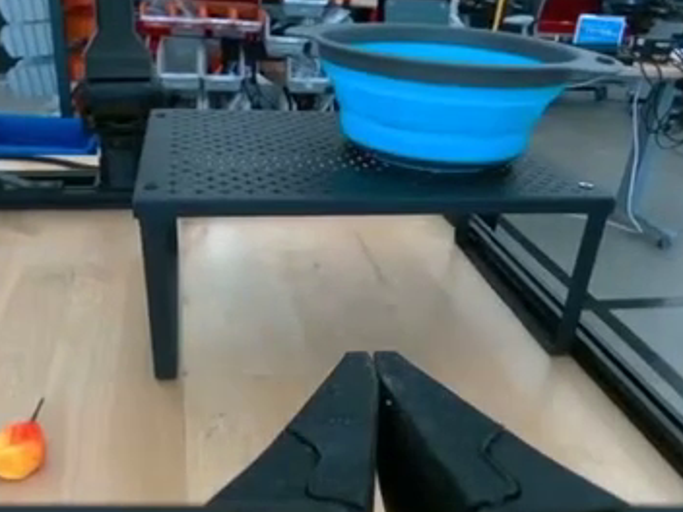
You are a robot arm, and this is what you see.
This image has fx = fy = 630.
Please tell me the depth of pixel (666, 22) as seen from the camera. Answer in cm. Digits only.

317.1

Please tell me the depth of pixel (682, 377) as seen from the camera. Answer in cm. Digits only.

203.1

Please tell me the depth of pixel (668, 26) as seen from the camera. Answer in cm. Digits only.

327.3

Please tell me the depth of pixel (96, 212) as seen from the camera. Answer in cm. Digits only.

66.8

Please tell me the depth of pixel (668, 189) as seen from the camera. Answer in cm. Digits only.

368.2

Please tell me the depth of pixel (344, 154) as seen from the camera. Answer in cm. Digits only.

47.3

